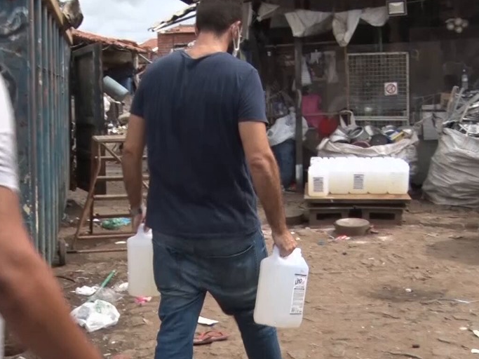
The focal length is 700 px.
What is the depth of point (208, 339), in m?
4.625
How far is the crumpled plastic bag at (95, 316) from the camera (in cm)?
490.6
